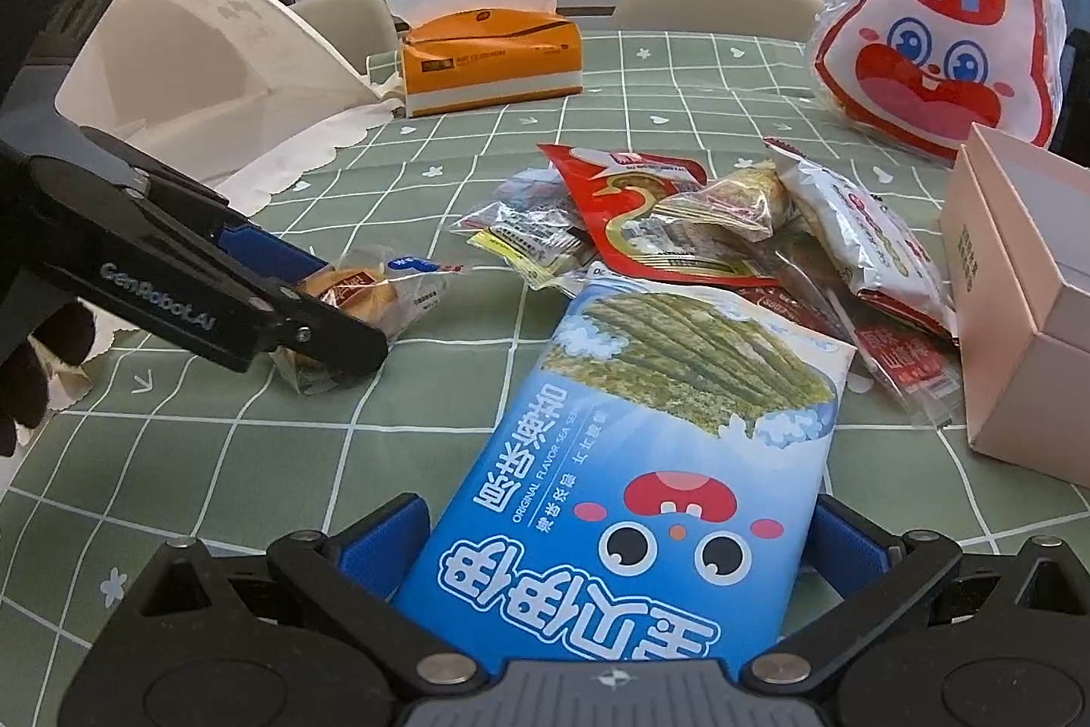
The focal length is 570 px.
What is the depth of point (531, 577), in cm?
12.4
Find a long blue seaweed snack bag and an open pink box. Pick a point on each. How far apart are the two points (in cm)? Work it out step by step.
Long blue seaweed snack bag: pixel (646, 447), depth ≈ 14.4 cm
Open pink box: pixel (1064, 341), depth ≈ 13.0 cm
Difference across the image ≈ 12.9 cm
Depth difference = 14.4 − 13.0 = 1.4 cm
Distance = √(difference across the image² + depth difference²) = √(12.9² + 1.4²) = 13.0 cm
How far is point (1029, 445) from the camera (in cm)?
15.4
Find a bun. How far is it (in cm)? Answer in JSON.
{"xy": [364, 295], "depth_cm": 19.5}
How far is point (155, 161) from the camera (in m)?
0.17
